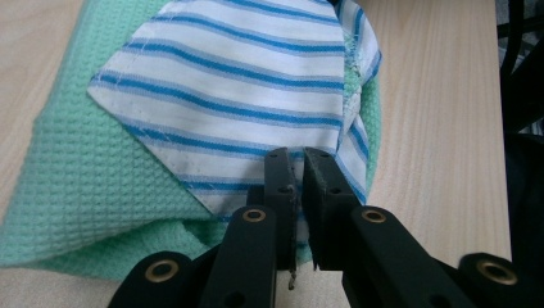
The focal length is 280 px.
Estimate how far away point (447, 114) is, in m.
0.154
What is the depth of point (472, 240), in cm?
12.9
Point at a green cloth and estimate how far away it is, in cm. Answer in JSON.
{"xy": [103, 209], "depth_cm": 7.9}
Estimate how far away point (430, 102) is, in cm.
15.5
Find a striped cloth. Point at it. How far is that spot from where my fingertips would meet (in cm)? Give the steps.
Where the fingertips would meet: pixel (295, 172), depth ≈ 11.4 cm
Striped cloth: pixel (220, 85), depth ≈ 10.0 cm
Ahead = object depth − fingertip depth = 10.0 − 11.4 = -1.4 cm
Right of the fingertips ≈ -2.8 cm
Down from the fingertips ≈ -3.2 cm
Distance = √(ahead² + right² + down²) = √((-1.4)² + (-2.8)² + (-3.2)²) = 4.5 cm
